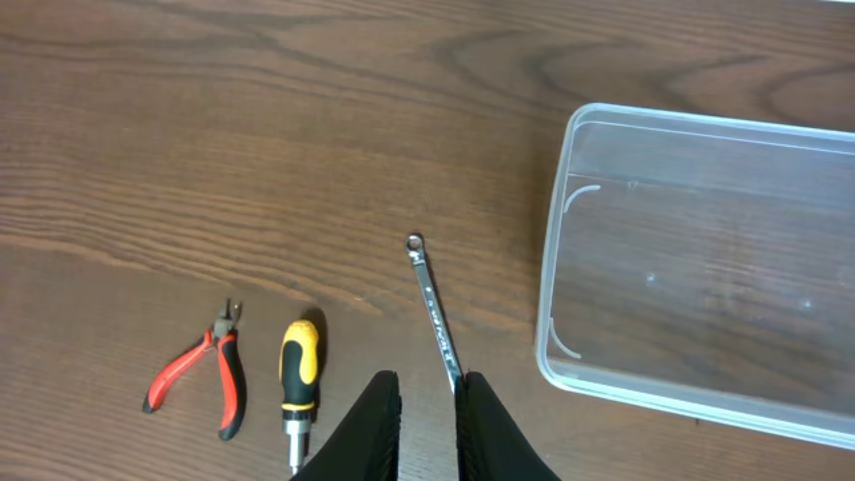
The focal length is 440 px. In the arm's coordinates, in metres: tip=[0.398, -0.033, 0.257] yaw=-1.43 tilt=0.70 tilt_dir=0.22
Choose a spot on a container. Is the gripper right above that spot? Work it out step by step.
Container: at (696, 313)
Where the gripper would land: (448, 361)
Offset right in the image ≈ 0.198 m
Offset up in the image ≈ 0.040 m
Image right, in the arm's axes = (cos(yaw), sin(yaw)) = (cos(-1.43), sin(-1.43)) = (0.140, -0.990)
Image up, in the arm's axes = (-sin(yaw), cos(yaw)) = (0.990, 0.140)
Move = offset right × image right + offset up × image up = 0.198 × (0.140, -0.990) + 0.040 × (0.990, 0.140) = (0.067, -0.190) m
Target = tip + move = (0.398, -0.033) + (0.067, -0.190) = (0.465, -0.223) m
Length of the move = √(0.067² + (-0.190)²) = 0.201 m
Lined up (within 0.02 m)? 0.201 ≥ 0.02, so no
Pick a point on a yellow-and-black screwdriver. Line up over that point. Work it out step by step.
Yellow-and-black screwdriver: at (298, 358)
Where the gripper would land: (448, 361)
Offset right in the image ≈ -0.116 m
Offset up in the image ≈ 0.001 m
Image right, in the arm's axes = (cos(yaw), sin(yaw)) = (cos(-1.43), sin(-1.43)) = (0.140, -0.990)
Image up, in the arm's axes = (-sin(yaw), cos(yaw)) = (0.990, 0.140)
Move = offset right × image right + offset up × image up = -0.116 × (0.140, -0.990) + 0.001 × (0.990, 0.140) = (-0.015, 0.115) m
Target = tip + move = (0.398, -0.033) + (-0.015, 0.115) = (0.383, 0.082) m
Length of the move = √((-0.015)² + 0.115²) = 0.116 m
Already lined up (within 0.02 m)? 0.116 ≥ 0.02, so no
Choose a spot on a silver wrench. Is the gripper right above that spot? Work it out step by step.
Silver wrench: at (414, 239)
Where the gripper would land: (448, 361)
Offset right in the image ≈ -0.030 m
Offset up in the image ≈ 0.101 m
Image right, in the arm's axes = (cos(yaw), sin(yaw)) = (cos(-1.43), sin(-1.43)) = (0.140, -0.990)
Image up, in the arm's axes = (-sin(yaw), cos(yaw)) = (0.990, 0.140)
Move = offset right × image right + offset up × image up = -0.030 × (0.140, -0.990) + 0.101 × (0.990, 0.140) = (0.096, 0.044) m
Target = tip + move = (0.398, -0.033) + (0.096, 0.044) = (0.494, 0.011) m
Length of the move = √(0.096² + 0.044²) = 0.106 m
Lined up (within 0.02 m)? 0.106 ≥ 0.02, so no
